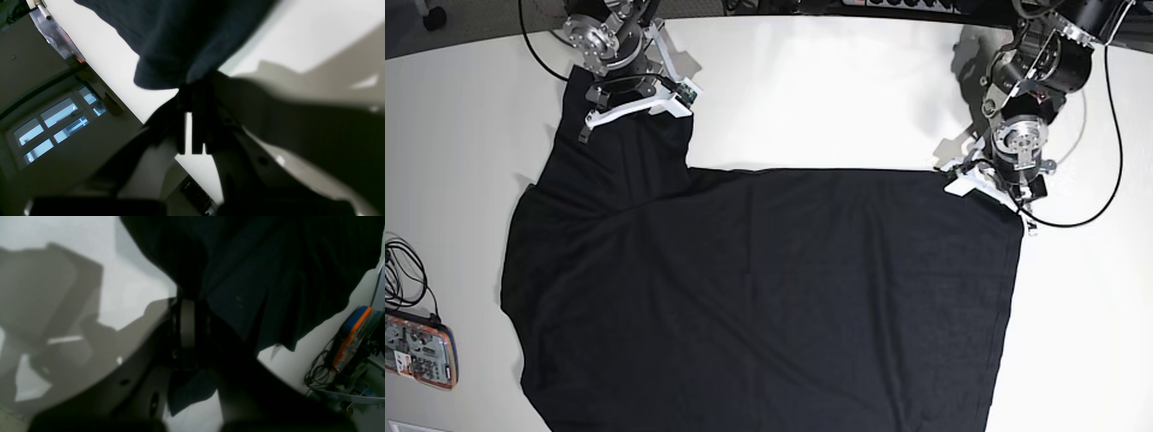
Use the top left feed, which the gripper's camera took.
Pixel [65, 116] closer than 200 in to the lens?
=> Yep
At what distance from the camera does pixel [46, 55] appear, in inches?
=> Approx. 95.3 in
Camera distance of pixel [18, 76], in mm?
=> Approx. 2277 mm
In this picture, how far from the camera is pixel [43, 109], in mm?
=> Approx. 2362 mm
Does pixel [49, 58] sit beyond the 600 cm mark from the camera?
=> Nope
